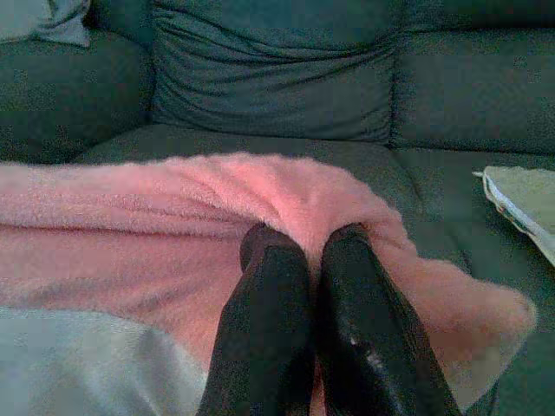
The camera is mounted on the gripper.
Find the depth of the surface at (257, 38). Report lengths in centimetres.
approx. 62.7 cm
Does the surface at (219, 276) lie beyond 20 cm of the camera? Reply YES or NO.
NO
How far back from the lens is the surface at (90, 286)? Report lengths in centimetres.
approx. 10.2 cm
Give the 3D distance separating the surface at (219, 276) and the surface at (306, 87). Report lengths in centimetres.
approx. 59.9 cm
